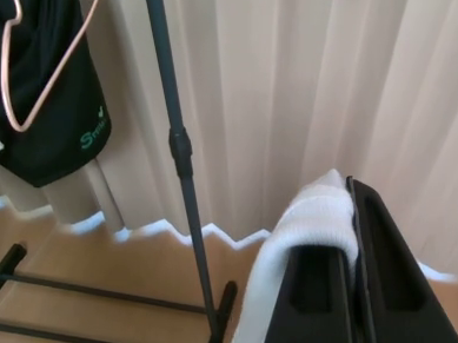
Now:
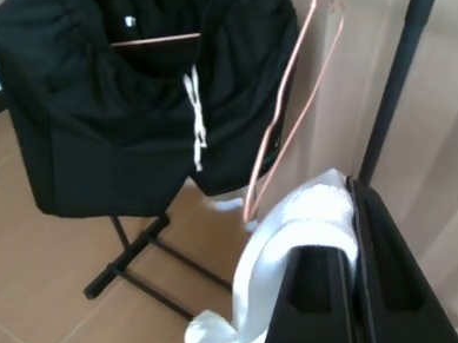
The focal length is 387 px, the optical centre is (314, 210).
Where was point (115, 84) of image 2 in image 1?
out of view
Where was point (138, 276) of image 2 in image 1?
[0, 320]
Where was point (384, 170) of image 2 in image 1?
[230, 124]
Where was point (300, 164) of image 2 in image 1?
[149, 144]
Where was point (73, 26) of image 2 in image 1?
out of view
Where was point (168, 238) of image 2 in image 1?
[28, 269]
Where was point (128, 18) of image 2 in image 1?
out of view
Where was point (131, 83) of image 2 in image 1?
out of view
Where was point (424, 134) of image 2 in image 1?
[252, 75]
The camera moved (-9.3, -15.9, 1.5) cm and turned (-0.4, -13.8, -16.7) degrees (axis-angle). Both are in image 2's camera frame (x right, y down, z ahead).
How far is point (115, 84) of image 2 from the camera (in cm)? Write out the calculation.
Match in image 1: out of view, so can't triangulate
Estimated depth ≈ 58.0 cm
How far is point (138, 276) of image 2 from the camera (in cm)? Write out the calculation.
Match in image 1: (0, 320)
Lens distortion: too large to triangulate
Estimated depth ≈ 139.8 cm
